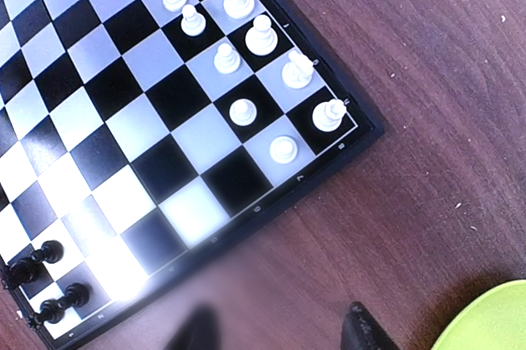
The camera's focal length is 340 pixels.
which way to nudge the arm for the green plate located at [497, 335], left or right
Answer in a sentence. I'm going with right.
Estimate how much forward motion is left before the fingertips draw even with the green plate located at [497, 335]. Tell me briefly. 6.1 centimetres or so.
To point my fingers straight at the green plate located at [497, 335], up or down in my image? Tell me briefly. Down, in its own frame.
